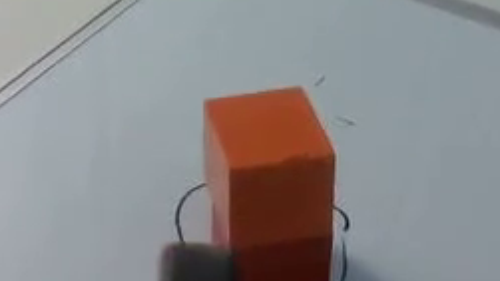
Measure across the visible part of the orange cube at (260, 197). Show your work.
True size ≈ 5.5 cm
Endpoints: (214, 203), (333, 190)
Size in pixels = √((333 − 214)² + (203 − 190)²) = 120 px
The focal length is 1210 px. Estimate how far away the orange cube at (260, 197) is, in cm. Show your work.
Depth = focal length × true size ÷ size in pixels = 1210 × 5.5 ÷ 120 = 55.5 cm
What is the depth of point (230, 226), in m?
0.562
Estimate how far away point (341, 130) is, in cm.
70.8
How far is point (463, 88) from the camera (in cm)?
73.5
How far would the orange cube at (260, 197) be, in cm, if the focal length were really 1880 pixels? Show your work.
Depth = focal length × true size ÷ size in pixels = 1880 × 5.5 ÷ 120 = 86.2 cm
